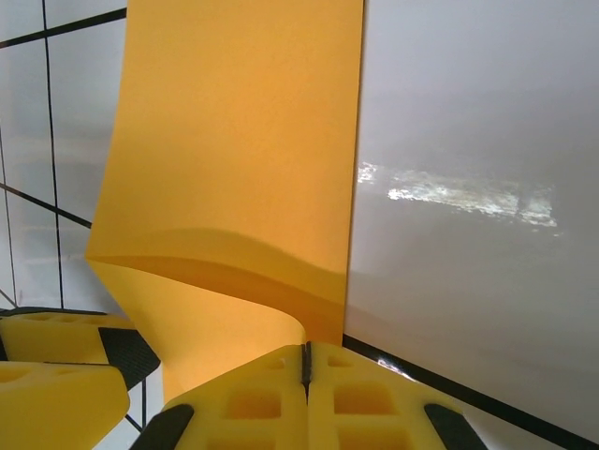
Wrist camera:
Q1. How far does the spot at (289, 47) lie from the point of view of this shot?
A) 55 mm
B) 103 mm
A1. B

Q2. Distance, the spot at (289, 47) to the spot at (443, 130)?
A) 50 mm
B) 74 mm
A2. A

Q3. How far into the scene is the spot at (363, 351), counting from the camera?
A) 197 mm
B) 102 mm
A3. B

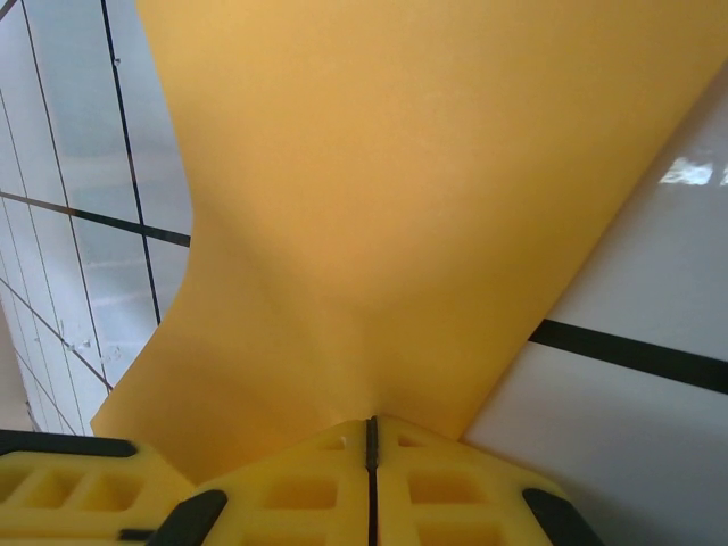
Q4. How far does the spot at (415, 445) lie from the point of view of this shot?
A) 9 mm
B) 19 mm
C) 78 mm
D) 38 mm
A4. C

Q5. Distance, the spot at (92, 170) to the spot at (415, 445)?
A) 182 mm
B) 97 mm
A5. A

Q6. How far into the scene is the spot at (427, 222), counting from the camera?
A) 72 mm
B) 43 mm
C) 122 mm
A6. A

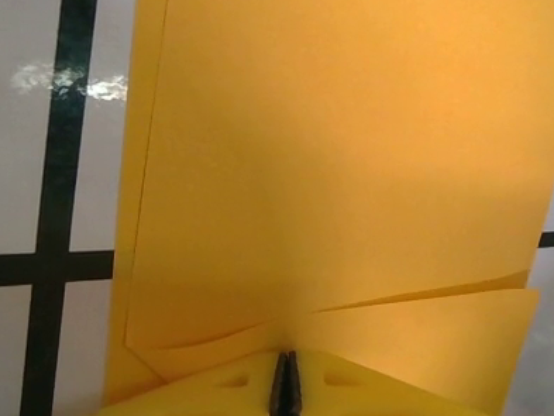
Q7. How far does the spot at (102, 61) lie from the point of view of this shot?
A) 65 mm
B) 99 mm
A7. A

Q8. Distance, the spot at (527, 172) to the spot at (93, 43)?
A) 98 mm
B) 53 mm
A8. A

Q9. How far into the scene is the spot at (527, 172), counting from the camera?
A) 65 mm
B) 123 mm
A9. B

